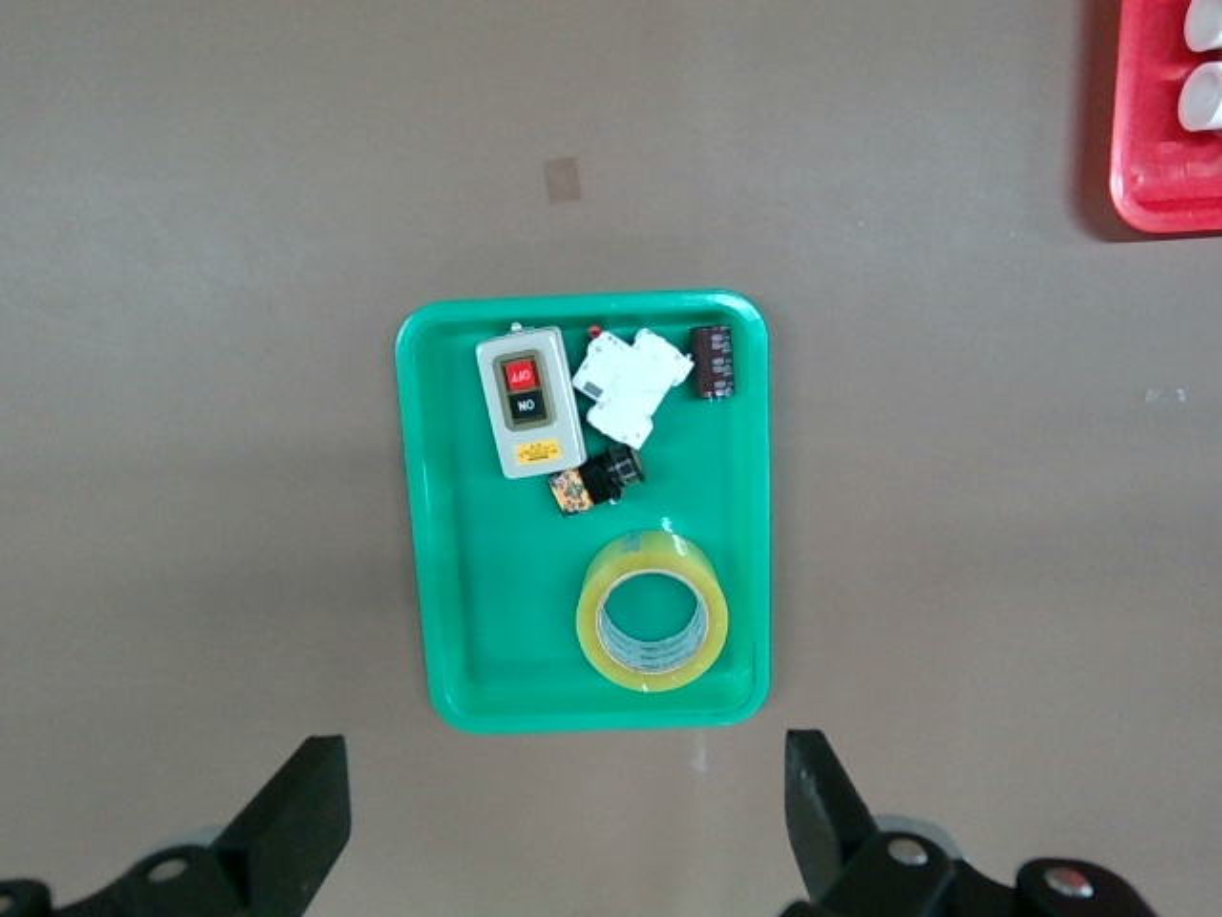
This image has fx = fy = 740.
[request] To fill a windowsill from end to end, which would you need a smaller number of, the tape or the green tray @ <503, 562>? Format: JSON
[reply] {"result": "the green tray"}
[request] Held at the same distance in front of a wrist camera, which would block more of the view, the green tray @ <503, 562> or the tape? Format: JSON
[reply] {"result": "the green tray"}
